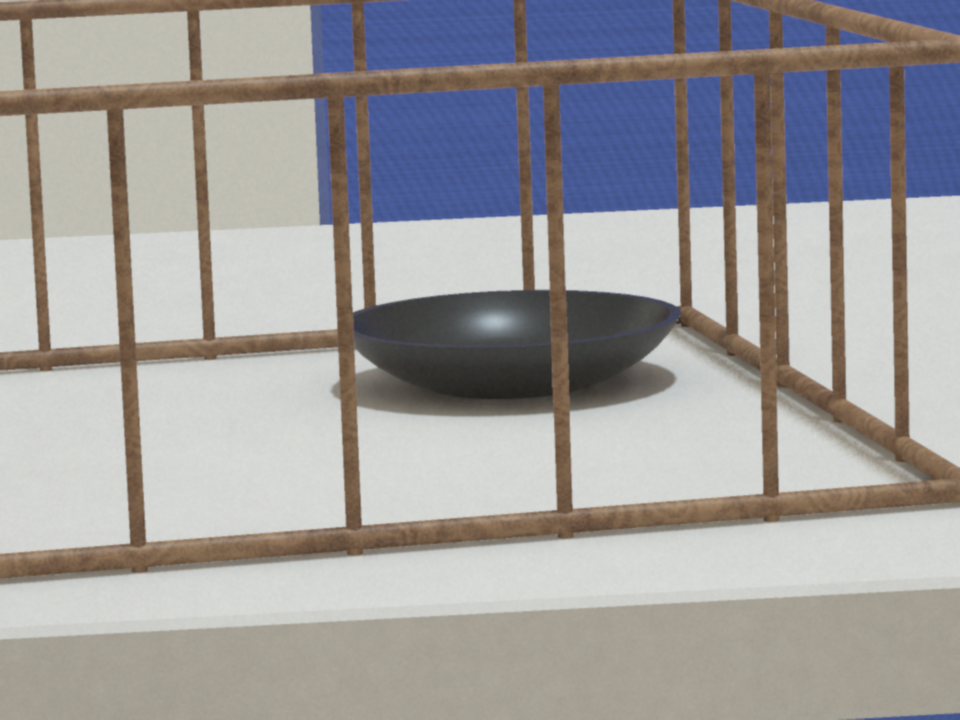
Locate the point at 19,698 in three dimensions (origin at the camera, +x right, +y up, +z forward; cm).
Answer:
(-9.6, -7.1, 74.9)

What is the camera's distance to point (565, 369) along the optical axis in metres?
0.804

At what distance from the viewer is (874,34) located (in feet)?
2.859

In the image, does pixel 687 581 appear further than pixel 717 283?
No

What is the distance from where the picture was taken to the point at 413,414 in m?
0.962

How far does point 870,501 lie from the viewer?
822 millimetres

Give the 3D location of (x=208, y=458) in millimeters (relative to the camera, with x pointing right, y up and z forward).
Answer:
(-69, -25, 914)

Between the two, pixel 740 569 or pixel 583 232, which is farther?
pixel 583 232

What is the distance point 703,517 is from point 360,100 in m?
0.276

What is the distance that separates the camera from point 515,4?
105.7 centimetres

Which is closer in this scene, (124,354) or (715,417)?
(124,354)

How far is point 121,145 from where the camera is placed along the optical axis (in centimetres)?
77.6

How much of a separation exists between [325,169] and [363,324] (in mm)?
946

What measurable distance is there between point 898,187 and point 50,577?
0.228 metres

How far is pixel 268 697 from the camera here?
2.471 feet

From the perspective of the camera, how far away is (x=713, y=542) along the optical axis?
801mm

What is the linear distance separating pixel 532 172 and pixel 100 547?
114.0cm
